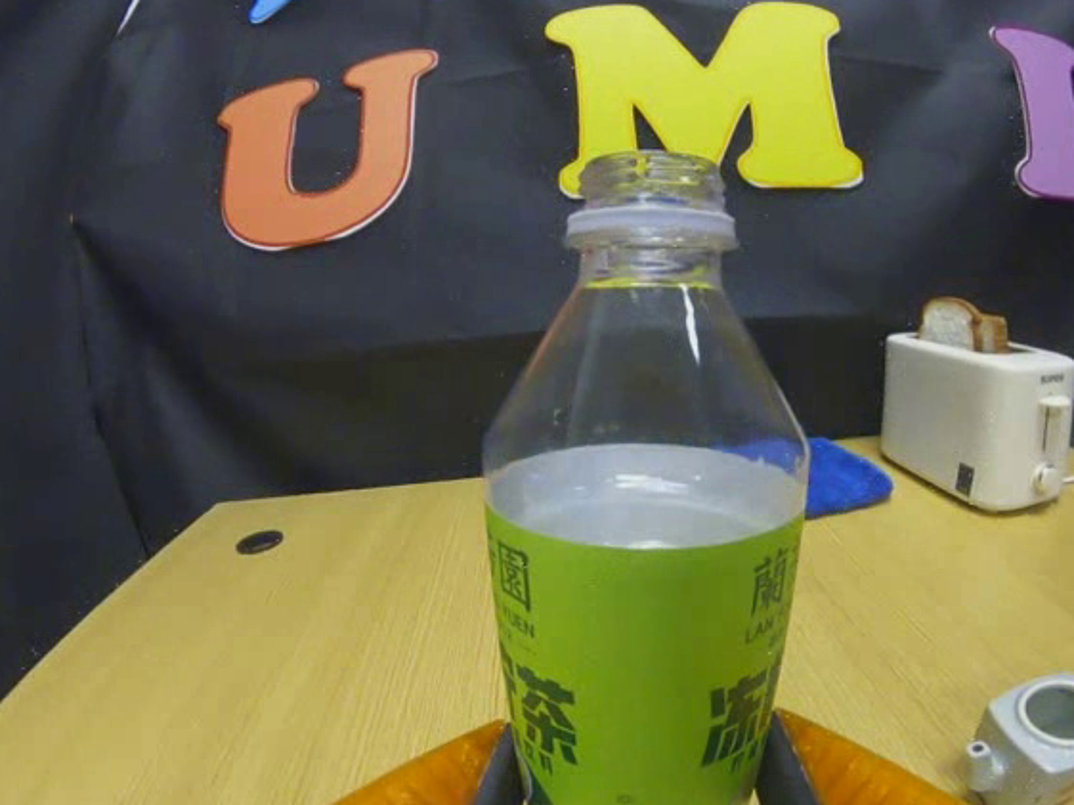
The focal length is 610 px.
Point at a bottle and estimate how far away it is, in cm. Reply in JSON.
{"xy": [643, 436], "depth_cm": 9.0}
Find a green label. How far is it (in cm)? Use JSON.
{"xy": [635, 628], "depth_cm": 9.1}
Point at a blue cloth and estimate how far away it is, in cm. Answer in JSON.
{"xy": [847, 480], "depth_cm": 53.4}
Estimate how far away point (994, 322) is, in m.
0.480
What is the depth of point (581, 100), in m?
0.529
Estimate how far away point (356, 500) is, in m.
0.612
